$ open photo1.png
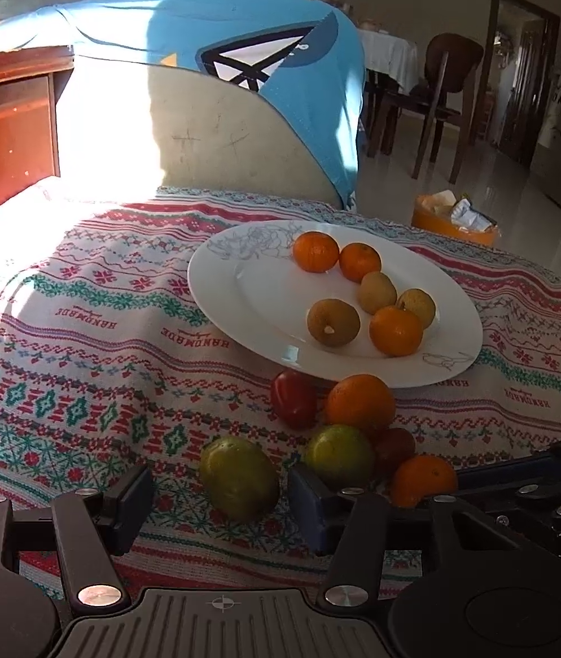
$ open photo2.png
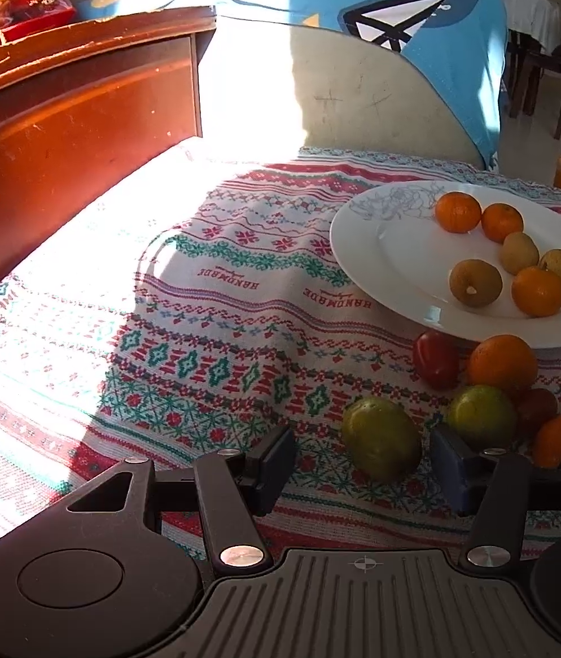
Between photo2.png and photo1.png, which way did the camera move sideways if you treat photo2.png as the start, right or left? right
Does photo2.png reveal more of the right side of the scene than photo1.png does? no
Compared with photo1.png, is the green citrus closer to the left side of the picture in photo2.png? no
